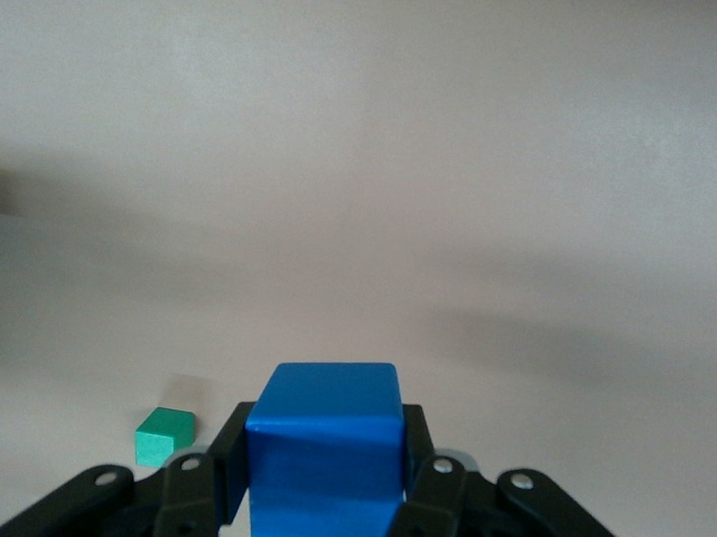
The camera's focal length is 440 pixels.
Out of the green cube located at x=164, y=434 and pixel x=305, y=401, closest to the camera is pixel x=305, y=401.
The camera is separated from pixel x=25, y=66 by 17 in.
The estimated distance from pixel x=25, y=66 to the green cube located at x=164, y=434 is 17 in.
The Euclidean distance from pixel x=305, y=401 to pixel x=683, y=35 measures 19 in.
